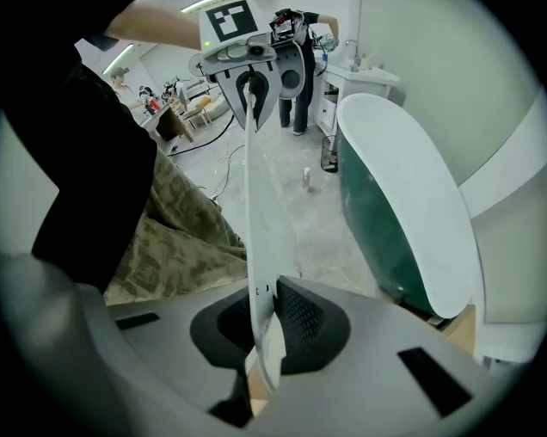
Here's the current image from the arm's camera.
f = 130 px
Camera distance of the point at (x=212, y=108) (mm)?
1641 mm
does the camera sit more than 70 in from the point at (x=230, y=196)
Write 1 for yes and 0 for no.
0
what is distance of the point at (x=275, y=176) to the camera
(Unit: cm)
121.8 cm
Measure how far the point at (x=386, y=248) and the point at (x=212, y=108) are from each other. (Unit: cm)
274.8 cm
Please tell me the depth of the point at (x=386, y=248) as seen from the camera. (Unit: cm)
53.7 cm
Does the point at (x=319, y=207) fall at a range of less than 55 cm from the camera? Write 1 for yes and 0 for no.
0
